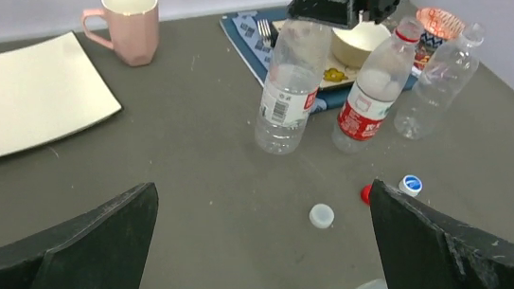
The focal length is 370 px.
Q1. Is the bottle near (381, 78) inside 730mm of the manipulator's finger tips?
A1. yes

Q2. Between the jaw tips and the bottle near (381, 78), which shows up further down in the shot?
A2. the jaw tips

